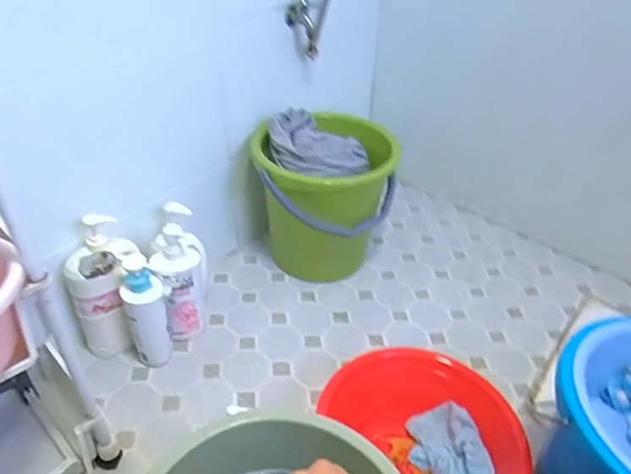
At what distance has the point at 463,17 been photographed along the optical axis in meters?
1.410

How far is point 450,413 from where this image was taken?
906 mm

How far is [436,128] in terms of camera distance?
1.782m

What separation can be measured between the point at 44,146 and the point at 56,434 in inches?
21.98

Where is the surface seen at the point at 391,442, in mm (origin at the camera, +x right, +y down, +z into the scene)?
(136, 369, 897)

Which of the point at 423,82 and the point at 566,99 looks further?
the point at 423,82

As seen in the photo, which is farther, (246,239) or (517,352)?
(246,239)

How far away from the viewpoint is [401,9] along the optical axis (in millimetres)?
1543

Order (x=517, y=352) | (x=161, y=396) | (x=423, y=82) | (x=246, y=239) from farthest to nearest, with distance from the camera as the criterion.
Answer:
1. (x=423, y=82)
2. (x=246, y=239)
3. (x=517, y=352)
4. (x=161, y=396)

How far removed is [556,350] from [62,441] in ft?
3.227

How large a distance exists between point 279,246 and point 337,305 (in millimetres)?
200

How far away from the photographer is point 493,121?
1.603 meters

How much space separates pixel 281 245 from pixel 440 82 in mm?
843

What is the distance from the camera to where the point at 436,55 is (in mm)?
1568

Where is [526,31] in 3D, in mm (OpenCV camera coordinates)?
(536, -521, 1265)

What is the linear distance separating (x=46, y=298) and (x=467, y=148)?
4.927 feet

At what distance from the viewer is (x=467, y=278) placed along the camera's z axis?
1.254 metres

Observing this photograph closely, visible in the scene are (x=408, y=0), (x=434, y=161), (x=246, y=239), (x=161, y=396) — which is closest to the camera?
(x=161, y=396)

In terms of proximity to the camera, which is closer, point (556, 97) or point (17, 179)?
point (17, 179)

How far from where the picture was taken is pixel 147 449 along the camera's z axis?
860 mm

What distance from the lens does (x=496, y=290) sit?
1.220 m

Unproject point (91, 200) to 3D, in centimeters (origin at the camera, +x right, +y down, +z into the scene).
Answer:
(-49.2, -8.1, 109.6)

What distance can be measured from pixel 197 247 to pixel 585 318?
2.973 feet
